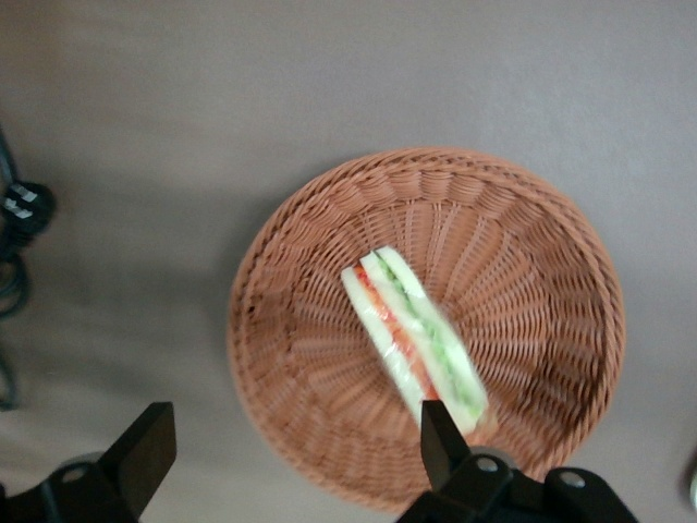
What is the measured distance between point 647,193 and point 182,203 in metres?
0.373

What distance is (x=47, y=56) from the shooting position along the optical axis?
1.096 ft

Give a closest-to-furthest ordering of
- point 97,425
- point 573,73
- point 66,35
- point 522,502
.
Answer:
point 522,502 < point 573,73 < point 66,35 < point 97,425

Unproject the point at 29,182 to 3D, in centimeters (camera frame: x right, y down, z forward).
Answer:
(-27.3, -7.2, 35.6)

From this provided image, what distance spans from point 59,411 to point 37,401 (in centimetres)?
2.3

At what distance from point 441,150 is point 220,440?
33.8 cm

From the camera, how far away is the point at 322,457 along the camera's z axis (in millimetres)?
358

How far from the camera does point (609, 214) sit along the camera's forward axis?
332 millimetres

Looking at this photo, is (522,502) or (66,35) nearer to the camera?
(522,502)

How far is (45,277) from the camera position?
38.2 centimetres

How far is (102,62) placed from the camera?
332 millimetres

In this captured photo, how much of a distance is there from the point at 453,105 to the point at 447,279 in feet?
0.441

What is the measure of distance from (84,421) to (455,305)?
0.379 m

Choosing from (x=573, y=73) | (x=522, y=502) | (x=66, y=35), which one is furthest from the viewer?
(x=66, y=35)

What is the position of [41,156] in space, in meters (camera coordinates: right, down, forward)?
(-0.261, -0.093, 0.354)

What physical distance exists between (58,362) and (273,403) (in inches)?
8.88

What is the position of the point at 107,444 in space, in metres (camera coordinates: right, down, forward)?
(-0.246, 0.178, 0.423)

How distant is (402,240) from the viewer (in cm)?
33.7

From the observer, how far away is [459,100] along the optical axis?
0.319 m

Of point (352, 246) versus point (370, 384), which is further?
point (370, 384)

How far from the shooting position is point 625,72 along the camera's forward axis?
306 millimetres

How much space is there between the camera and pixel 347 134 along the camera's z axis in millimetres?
331
